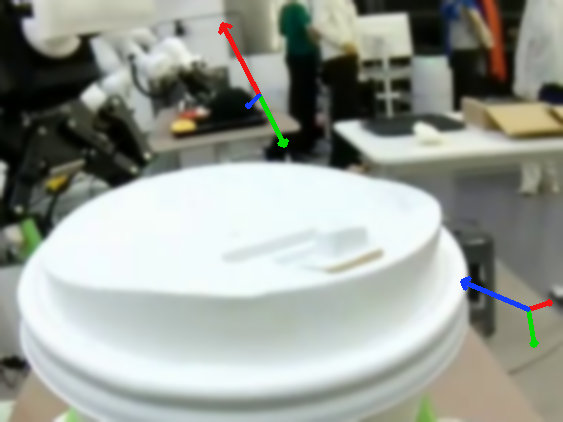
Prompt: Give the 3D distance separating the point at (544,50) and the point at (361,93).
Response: From the point at (544,50) to the point at (361,93) it is 1.91 metres.

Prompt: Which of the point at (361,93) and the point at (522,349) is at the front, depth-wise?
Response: Depth-wise, of the point at (361,93) and the point at (522,349), the nearer is the point at (522,349).

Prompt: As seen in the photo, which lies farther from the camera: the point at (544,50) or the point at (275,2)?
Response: Of the point at (544,50) and the point at (275,2), the more distant from the viewpoint is the point at (275,2).

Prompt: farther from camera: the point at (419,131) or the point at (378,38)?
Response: Between the point at (419,131) and the point at (378,38), the more distant from the lens is the point at (378,38).

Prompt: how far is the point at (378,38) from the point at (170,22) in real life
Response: The vector from the point at (170,22) to the point at (378,38) has a length of 2.47 metres.

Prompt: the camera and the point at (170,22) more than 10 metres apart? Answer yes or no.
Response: no

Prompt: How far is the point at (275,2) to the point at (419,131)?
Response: The actual distance between the point at (275,2) and the point at (419,131) is close to 4.89 metres.

